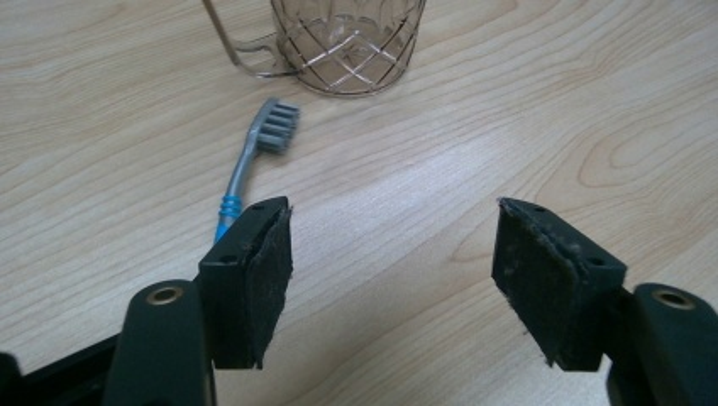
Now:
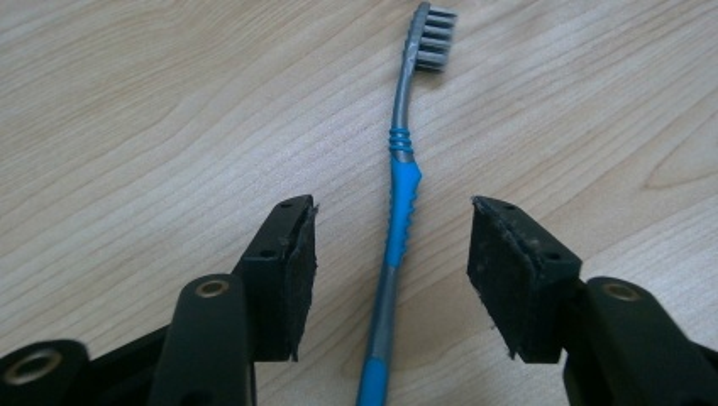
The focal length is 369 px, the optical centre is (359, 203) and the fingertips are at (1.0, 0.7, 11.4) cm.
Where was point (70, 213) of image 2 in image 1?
out of view
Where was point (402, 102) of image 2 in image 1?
[238, 175]
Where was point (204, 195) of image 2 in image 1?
[17, 252]
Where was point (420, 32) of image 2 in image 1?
[263, 119]
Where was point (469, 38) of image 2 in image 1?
[312, 129]
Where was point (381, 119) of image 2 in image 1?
[223, 190]
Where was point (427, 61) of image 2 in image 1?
[267, 143]
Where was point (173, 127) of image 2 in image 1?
[6, 185]
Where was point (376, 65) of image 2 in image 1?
[229, 144]
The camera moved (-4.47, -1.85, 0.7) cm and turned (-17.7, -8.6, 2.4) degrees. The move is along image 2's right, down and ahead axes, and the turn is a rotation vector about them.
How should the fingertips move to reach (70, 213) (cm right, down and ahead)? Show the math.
Same point in image 1: out of view, so can't triangulate
Estimated depth ≈ 15.3 cm
Right of the camera = (x - centre x) * depth / focal length = (70 - 359) * 15.3 / 369 = -12.0 cm
Down from the camera = (y - centre y) * depth / focal length = (213 - 203) * 15.3 / 369 = 0.4 cm
Offset = (right, down, depth) - fingertips = (-12.0, 0.4, 15.3) - (1.0, 0.7, 11.4) = (-13.0, -0.3, 3.9) cm
If I closed now, would that point be between the fingertips? no
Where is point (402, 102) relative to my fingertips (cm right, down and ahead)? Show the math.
Same point in image 1: (238, 175)
Lens distortion: small
Corrected for the turn = (238, 175) rotated by (17.7, 8.6, -2.4) degrees = (287, 61)
Shift in x = 287 - 402 = -115 px
Pixels from centre = 287 - 359 = -72 px
Depth = (focal length * move right - pixels from centre * move ahead) / shift = (369 * (-4.47) - (-72) * 0.7) / (-115) = (-1649.43 - (-50.4)) / (-115) = -1599.03 / (-115) = 13.9 cm
Right of the camera = (x - centre x) * depth / focal length = (402 - 359) * 13.9 / 369 = 1.6 cm
Down from the camera = (y - centre y) * depth / focal length = (102 - 203) * 13.9 / 369 = -3.8 cm
Offset = (right, down, depth) - fingertips = (1.6, -3.8, 13.9) - (1.0, 0.7, 11.4) = (0.6, -4.5, 2.5) cm
If I closed now, would that point be between the fingertips? no
